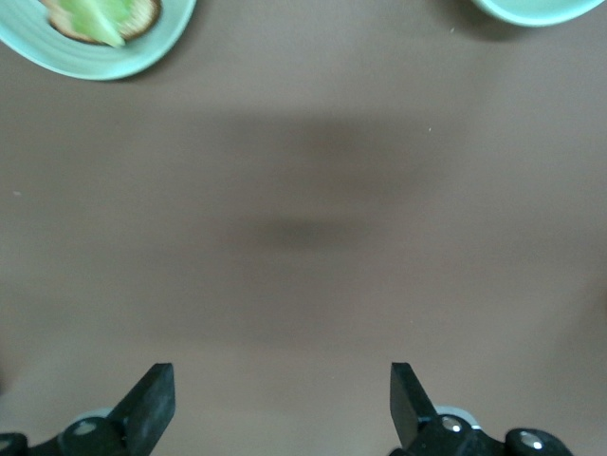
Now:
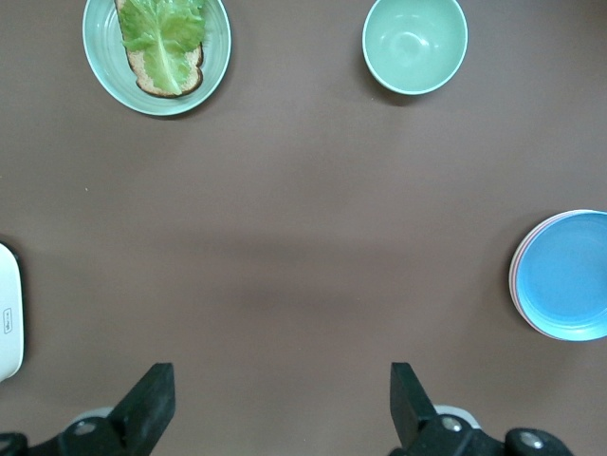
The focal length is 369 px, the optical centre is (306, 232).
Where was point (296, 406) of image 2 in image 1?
[329, 430]
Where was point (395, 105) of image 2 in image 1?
[491, 41]
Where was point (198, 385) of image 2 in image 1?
[211, 413]
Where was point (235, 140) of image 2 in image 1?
[227, 110]
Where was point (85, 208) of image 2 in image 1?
[23, 219]
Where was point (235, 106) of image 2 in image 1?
[222, 54]
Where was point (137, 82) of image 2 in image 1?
[50, 18]
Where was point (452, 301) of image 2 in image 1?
[538, 319]
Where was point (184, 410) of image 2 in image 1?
[198, 436]
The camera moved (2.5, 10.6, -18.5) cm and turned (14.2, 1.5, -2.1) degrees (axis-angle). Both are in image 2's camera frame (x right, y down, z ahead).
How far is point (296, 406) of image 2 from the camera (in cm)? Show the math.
In image 1: (329, 430)
Lens distortion: small
Corrected for the turn = (329, 430) rotated by (-14.2, -1.5, 2.1) degrees = (312, 570)
Parallax in y = 570 - 406 = 164 px
Pixels from centre = 570 - 232 = 338 px
Depth = (focal length * move down - pixels from centre * move ahead) / parallax = (369 * 10.6 - 338 * (-18.5)) / 164 = (3911.4 - (-6253)) / 164 = 10164.4 / 164 = 62.0 cm
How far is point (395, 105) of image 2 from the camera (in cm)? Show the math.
In image 1: (491, 41)
Lens distortion: small
Corrected for the turn = (491, 41) rotated by (-14.2, -1.5, 2.1) degrees = (469, 153)
Parallax in x = 469 - 395 = 74 px
Pixels from centre = 469 - 306 = 163 px
Depth = (focal length * move right - pixels from centre * move ahead) / parallax = (369 * 2.5 - 163 * (-18.5)) / 74 = (922.5 - (-3015.5)) / 74 = 3938 / 74 = 53.2 cm
